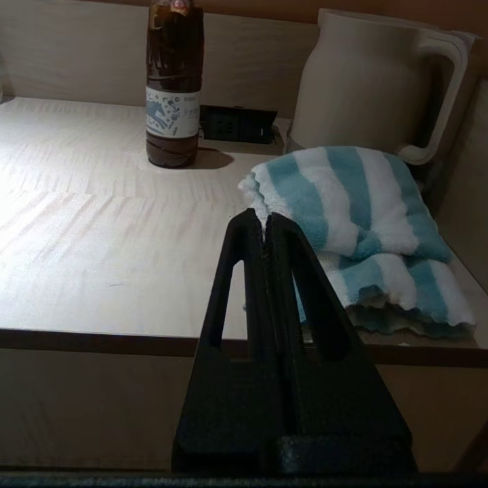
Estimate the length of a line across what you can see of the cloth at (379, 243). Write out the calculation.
Physical span ≈ 21.7 cm
Edges: (295, 152), (464, 335)
Span in the image = sqrt((464 - 295)^2 + (335 - 152)^2) = 249 px
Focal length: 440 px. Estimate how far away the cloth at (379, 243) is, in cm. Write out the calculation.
Distance = focal length * physical span / span in the image = 440 * 21.7 / 249 = 38.3 cm
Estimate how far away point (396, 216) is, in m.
0.37
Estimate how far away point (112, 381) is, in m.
0.32
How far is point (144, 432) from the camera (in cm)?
35.6
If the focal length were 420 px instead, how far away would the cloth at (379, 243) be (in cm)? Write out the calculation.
Distance = focal length * physical span / span in the image = 420 * 21.7 / 249 = 36.6 cm
